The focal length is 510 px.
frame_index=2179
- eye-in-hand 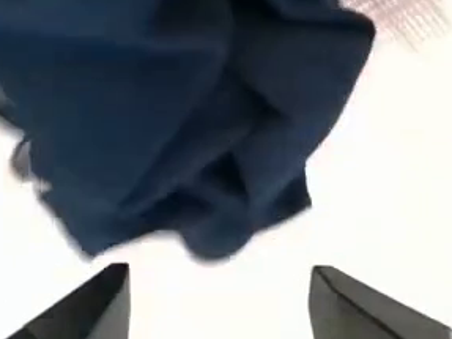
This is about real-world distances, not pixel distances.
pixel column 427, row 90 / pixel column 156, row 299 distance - 176 millimetres
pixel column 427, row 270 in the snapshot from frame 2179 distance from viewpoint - 276 millimetres
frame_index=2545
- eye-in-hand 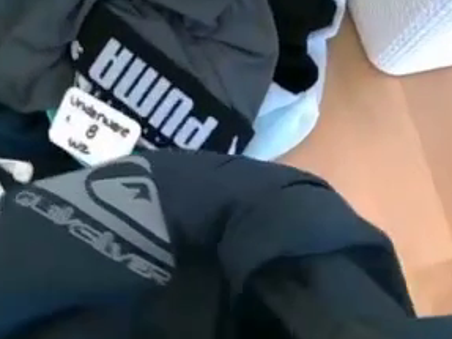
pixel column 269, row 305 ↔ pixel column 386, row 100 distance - 351 millimetres
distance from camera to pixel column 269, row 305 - 80 millimetres
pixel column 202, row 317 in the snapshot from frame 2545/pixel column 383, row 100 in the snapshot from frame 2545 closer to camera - Pixel column 202, row 317 in the snapshot from frame 2545
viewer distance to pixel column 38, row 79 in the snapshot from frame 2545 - 282 millimetres
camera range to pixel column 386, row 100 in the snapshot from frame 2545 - 404 millimetres
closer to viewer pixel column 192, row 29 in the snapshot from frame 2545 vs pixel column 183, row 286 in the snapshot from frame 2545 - Pixel column 183, row 286 in the snapshot from frame 2545
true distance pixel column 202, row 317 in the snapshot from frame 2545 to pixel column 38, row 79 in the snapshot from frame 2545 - 243 millimetres
